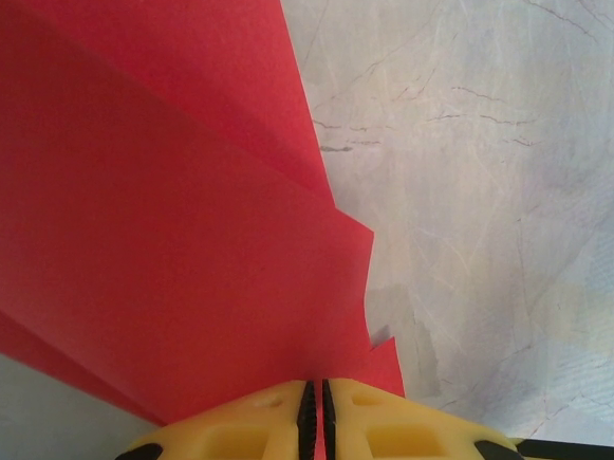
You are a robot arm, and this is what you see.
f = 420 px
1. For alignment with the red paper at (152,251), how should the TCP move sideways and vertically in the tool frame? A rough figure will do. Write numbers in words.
Three centimetres left; four centimetres up
